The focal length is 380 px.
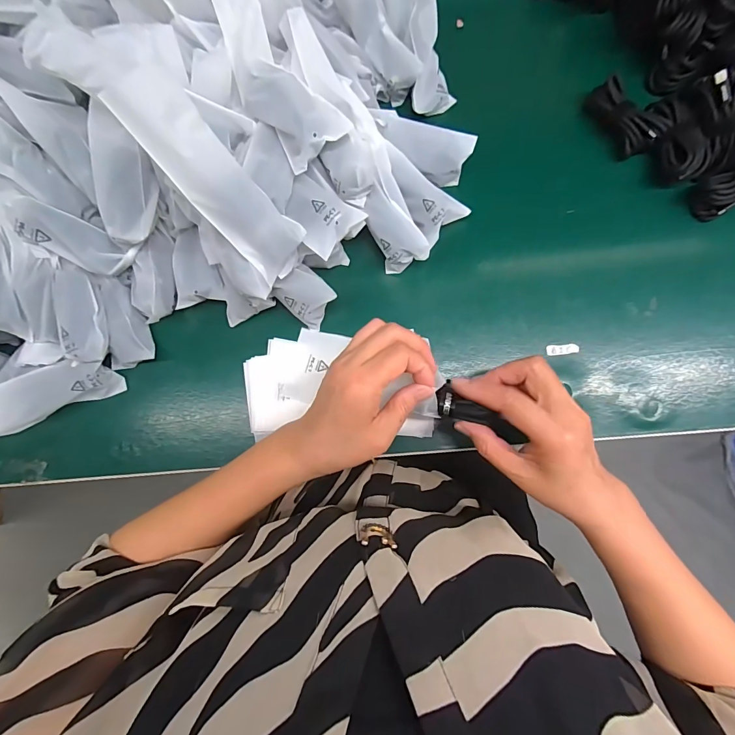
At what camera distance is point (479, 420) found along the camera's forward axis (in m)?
0.298

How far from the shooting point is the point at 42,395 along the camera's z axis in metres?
0.362

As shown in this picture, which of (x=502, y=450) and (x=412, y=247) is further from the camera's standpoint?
(x=412, y=247)

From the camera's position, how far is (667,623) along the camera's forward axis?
27.9 cm

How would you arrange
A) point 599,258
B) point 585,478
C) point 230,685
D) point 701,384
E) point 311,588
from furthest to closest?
1. point 599,258
2. point 701,384
3. point 585,478
4. point 311,588
5. point 230,685

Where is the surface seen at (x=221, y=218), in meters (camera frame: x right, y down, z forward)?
(-0.105, -0.108, 0.274)

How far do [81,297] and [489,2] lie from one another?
1.674 feet

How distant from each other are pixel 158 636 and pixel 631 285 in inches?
17.74

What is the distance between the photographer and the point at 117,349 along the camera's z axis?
368mm

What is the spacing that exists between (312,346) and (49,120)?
0.281 metres

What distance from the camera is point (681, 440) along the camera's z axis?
3.472 ft

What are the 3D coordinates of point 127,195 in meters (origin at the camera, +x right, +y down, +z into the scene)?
(-0.208, -0.149, 0.328)

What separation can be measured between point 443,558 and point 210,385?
0.274 m

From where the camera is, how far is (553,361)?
0.355 meters

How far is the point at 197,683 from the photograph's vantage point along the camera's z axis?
17.6 centimetres

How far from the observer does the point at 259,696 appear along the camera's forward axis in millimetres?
167

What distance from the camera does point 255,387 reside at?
1.207 ft

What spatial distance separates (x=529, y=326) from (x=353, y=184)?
20.8 cm

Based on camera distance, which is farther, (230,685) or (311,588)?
(311,588)

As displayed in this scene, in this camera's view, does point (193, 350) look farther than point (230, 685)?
Yes

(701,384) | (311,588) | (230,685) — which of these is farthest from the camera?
(701,384)

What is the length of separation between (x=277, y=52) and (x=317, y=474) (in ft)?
1.171

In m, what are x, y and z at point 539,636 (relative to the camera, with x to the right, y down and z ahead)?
(0.091, 0.142, 0.201)
